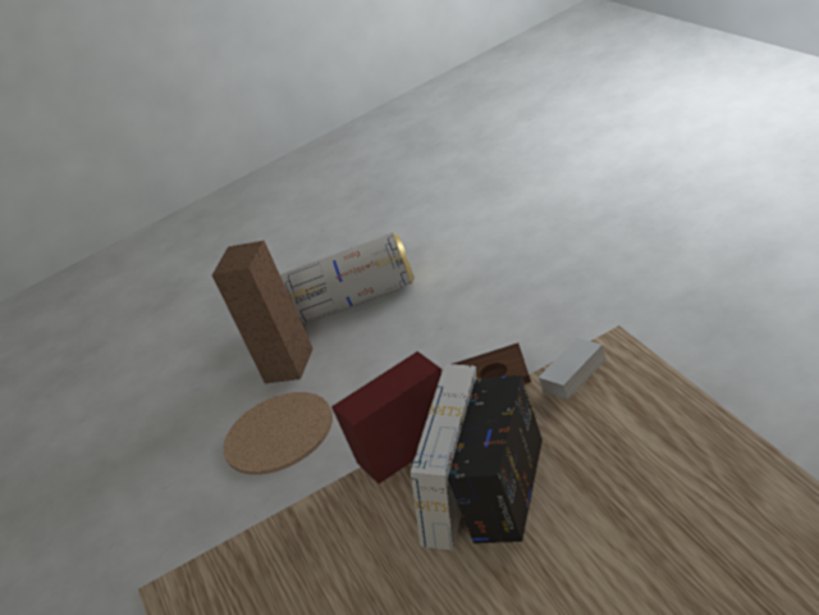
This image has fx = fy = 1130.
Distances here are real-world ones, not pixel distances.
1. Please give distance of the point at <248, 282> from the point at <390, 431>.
0.202 meters.
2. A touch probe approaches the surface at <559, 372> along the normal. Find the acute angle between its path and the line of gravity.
0 degrees.
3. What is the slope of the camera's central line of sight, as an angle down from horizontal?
32 degrees.
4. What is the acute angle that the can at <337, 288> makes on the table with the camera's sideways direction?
10 degrees.
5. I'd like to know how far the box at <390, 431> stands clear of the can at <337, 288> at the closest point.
0.188 meters.
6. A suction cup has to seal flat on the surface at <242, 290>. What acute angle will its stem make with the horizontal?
0 degrees.
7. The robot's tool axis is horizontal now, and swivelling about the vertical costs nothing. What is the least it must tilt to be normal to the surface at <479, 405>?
90 degrees.
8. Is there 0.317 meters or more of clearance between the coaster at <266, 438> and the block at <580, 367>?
No.
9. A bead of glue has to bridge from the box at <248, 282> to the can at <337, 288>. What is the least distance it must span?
0.022 meters.
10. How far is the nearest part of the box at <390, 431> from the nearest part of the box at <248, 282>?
0.149 meters.
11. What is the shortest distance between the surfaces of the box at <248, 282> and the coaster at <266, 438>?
0.022 meters.
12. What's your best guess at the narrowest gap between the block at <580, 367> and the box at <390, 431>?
0.070 meters.
